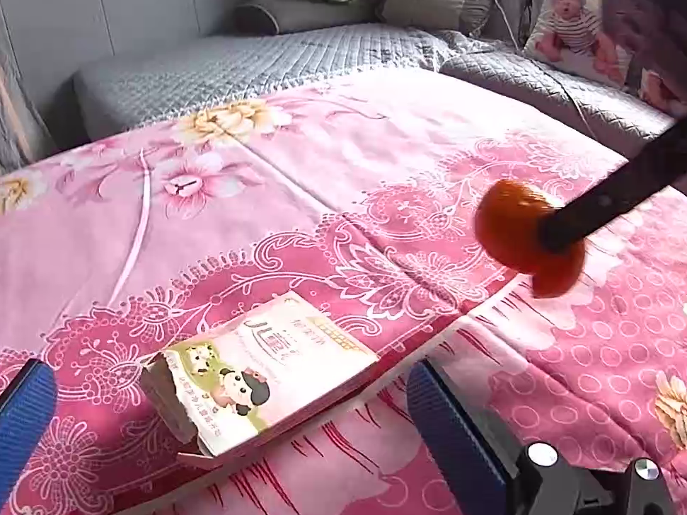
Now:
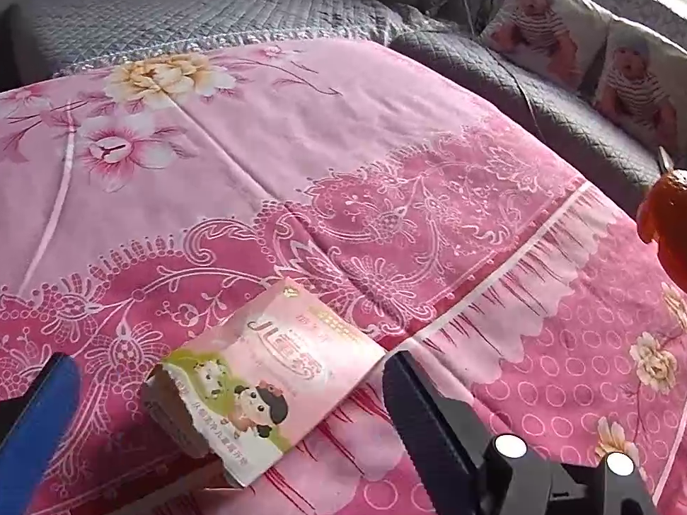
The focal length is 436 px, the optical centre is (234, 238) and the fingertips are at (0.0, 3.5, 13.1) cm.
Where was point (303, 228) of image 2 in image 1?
[360, 233]
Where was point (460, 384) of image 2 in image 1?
[514, 351]
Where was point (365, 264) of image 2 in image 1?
[419, 259]
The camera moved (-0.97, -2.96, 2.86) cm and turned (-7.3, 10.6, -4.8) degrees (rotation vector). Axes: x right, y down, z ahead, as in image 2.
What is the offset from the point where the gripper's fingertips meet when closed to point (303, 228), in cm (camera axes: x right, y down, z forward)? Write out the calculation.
Same point in image 1: (360, 233)
Lens distortion: small
Corrected for the turn = (360, 233) rotated by (7.3, -10.6, 4.8) degrees = (279, 185)
Parallax in y = 185 - 228 = -43 px
Pixels from centre = 185 - 238 = -53 px
Depth = (focal length * move down - pixels from centre * move ahead) / parallax = (436 * (-2.96) - (-53) * 2.86) / (-43) = (-1290.56 - (-151.58)) / (-43) = -1138.98 / (-43) = 26.5 cm
Right of the camera = (x - centre x) * depth / focal length = (303 - 234) * 26.5 / 436 = 4.2 cm
Down from the camera = (y - centre y) * depth / focal length = (228 - 238) * 26.5 / 436 = -0.6 cm
From the fingertips = (right, down, depth) - fingertips = (4.2, -0.6, 26.5) - (0.0, 3.5, 13.1) = (4.2, -4.1, 13.4) cm
Would the fingertips close on that exact spot? no
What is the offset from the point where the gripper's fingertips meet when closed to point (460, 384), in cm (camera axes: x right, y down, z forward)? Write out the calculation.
Same point in image 1: (514, 351)
Lens distortion: large, but it has little effect on this depth
Corrected for the turn = (514, 351) rotated by (7.3, -10.6, 4.8) degrees = (399, 303)
Parallax in y = 303 - 384 = -81 px
Pixels from centre = 303 - 238 = 65 px
Depth = (focal length * move down - pixels from centre * move ahead) / parallax = (436 * (-2.96) - 65 * 2.86) / (-81) = (-1290.56 - 185.9) / (-81) = -1476.46 / (-81) = 18.2 cm
Right of the camera ~ 10.9 cm
Down from the camera ~ 7.1 cm
From the fingertips = (right, down, depth) - fingertips = (10.9, 7.1, 18.2) - (0.0, 3.5, 13.1) = (10.9, 3.6, 5.1) cm
Would the fingertips close on that exact spot? no
